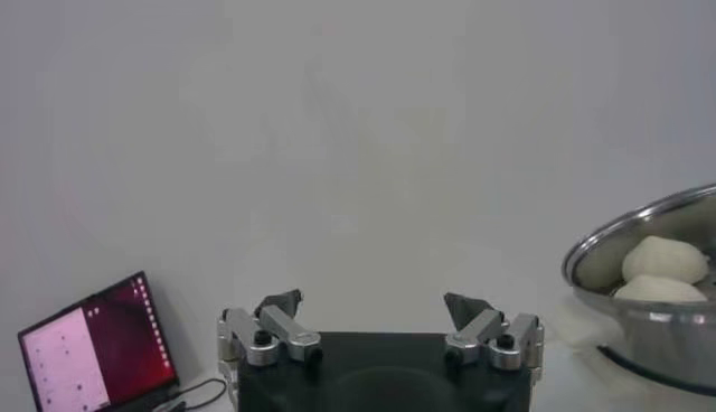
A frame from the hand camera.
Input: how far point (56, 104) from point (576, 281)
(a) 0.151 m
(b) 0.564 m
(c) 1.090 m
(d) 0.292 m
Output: (c)
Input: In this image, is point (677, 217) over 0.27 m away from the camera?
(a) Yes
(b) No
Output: (a)
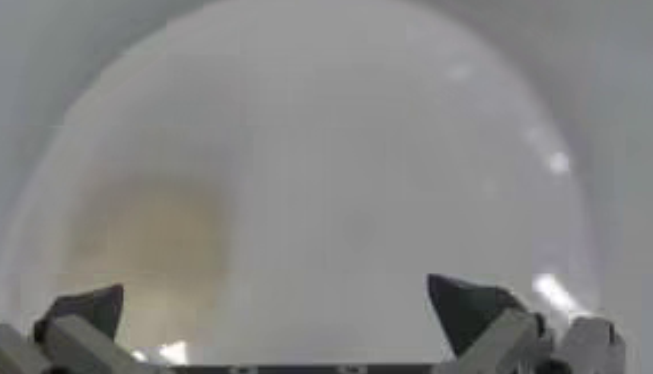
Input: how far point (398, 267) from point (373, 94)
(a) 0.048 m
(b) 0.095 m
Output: (b)
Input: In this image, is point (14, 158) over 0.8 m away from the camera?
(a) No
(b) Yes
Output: (a)
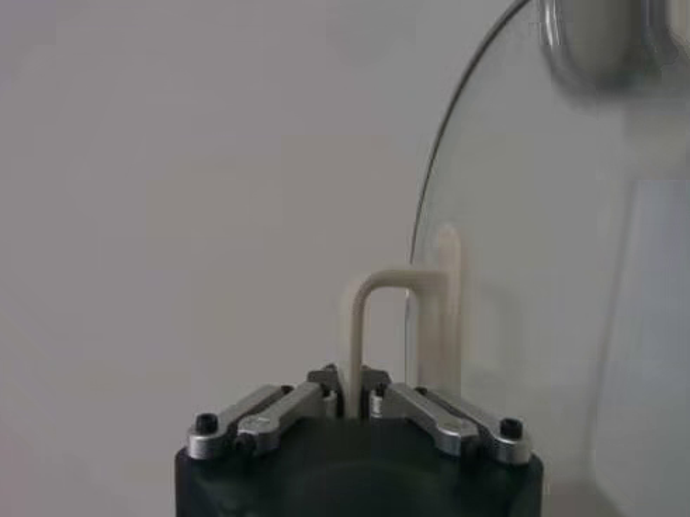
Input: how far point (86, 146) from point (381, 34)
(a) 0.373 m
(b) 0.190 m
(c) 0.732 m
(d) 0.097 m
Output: (a)
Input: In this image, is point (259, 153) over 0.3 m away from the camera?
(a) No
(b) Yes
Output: (b)
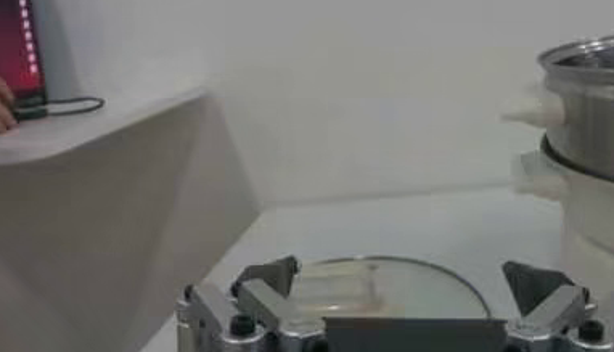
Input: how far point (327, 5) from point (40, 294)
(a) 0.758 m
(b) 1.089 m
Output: (a)
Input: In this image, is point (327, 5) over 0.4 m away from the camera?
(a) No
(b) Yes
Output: (b)
